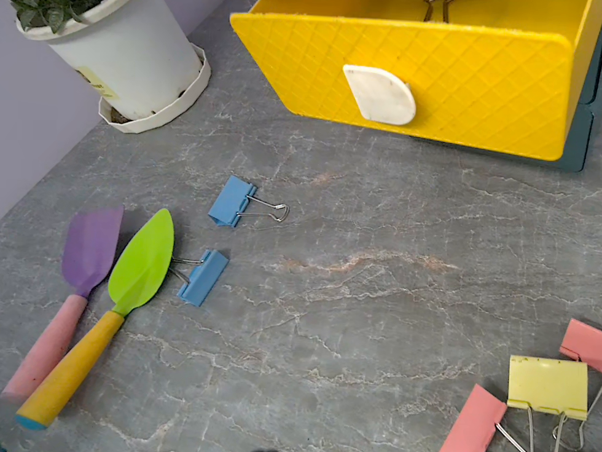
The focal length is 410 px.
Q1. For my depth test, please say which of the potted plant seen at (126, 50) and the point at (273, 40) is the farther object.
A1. potted plant seen at (126, 50)

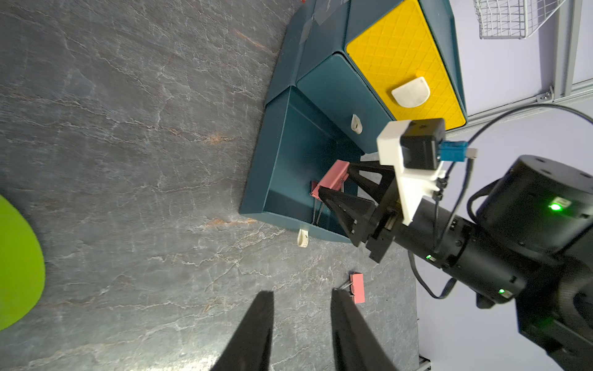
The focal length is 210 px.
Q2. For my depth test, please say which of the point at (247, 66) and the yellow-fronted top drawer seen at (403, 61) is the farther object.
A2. point at (247, 66)

